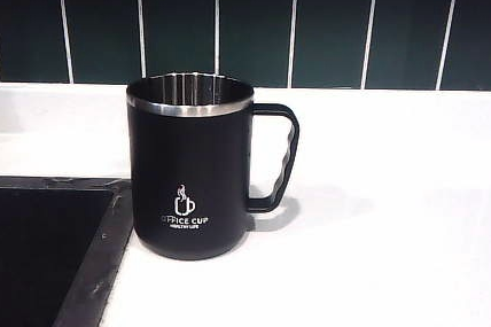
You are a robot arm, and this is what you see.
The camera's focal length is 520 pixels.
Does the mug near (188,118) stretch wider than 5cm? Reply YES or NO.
YES
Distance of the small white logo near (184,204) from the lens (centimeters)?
About 33.3cm.
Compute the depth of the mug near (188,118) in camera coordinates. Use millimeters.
The camera is 309mm from the mug near (188,118).
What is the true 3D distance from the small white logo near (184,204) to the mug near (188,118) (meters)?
Looks like 0.058m.
